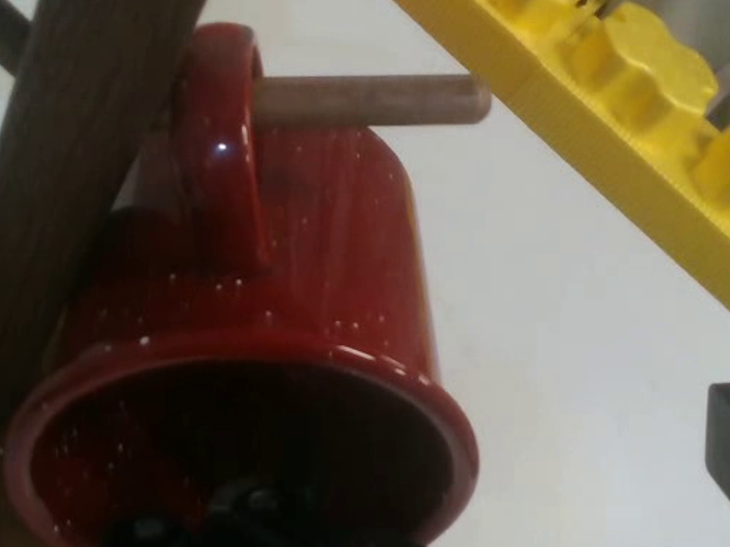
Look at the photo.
How long would a straight line from the peg at pixel column 376, row 101 to the spot at column 334, row 64 be, in millimeters? Leave out the unit.
282
Does the handle at pixel column 221, row 147 appear deeper in the image than the spot at column 454, row 197? (Y/N)
N
how far away is the peg at pixel column 376, row 101 from the camera in this shot
(Unit: millimeters) Leave out the unit.
158
Straight-line distance, the spot at column 454, row 197 to the handle at pixel column 221, row 147, in millimeters? Leave out the unit.
275
Which lies at a shorter distance from the camera: the spot at column 534, row 233 or the spot at column 12, row 163?
spot at column 12, row 163
Kindly provide the distance between the spot at column 451, row 261 and the spot at column 534, row 233. (Unit: millimeters) Leave out the unit.
63
Would the spot at column 49, row 81 be farther from the viewpoint than the spot at column 334, row 64? (Y/N)
N
